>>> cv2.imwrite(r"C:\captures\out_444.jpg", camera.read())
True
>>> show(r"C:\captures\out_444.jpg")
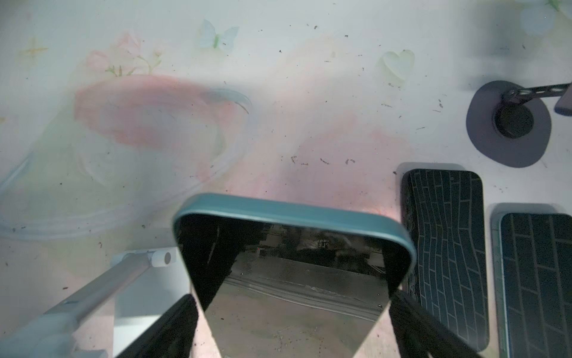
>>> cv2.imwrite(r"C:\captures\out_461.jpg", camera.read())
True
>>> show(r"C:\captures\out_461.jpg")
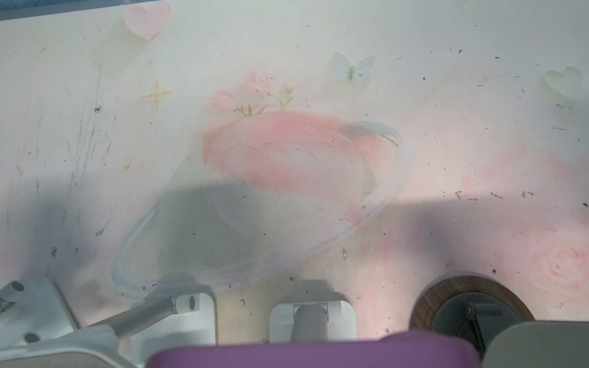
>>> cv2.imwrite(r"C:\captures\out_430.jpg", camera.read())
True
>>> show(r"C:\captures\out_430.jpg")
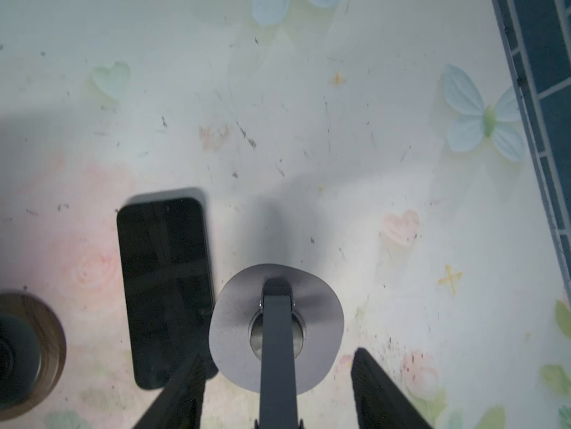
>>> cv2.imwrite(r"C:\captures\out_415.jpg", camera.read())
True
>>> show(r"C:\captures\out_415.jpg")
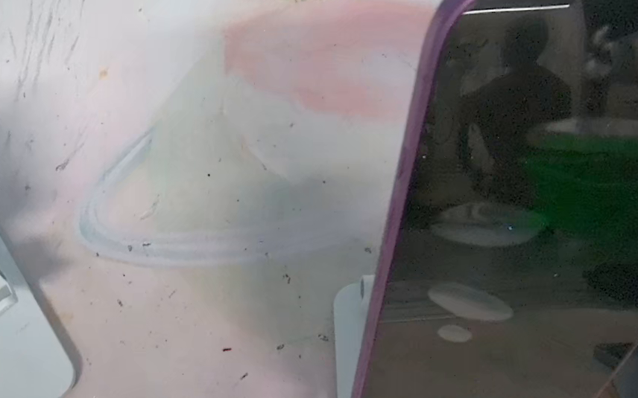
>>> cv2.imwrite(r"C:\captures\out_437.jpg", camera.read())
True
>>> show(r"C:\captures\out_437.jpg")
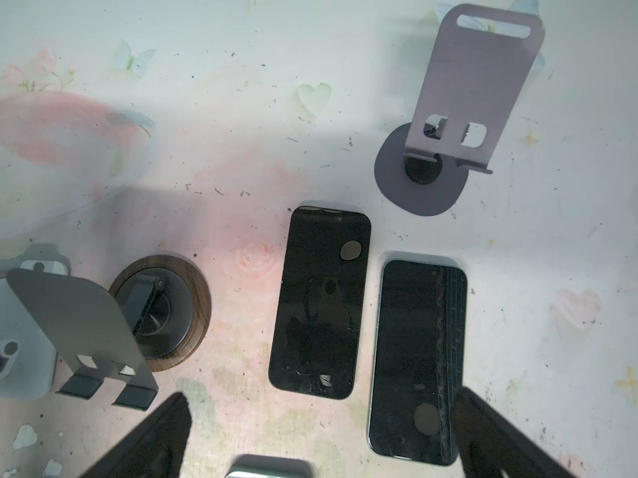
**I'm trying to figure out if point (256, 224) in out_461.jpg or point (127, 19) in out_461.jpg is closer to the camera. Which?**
The nearer to the camera, of point (256, 224) in out_461.jpg and point (127, 19) in out_461.jpg, is point (256, 224) in out_461.jpg.

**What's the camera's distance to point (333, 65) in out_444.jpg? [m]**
The distance between the lens and point (333, 65) in out_444.jpg is 0.215 m.

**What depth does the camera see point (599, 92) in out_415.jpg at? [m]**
The camera depth at point (599, 92) in out_415.jpg is 0.111 m.

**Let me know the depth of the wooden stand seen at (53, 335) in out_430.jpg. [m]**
The wooden stand seen at (53, 335) in out_430.jpg has a depth from the camera of 0.187 m.

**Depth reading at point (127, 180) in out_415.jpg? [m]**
Point (127, 180) in out_415.jpg sits 0.271 m from the camera.

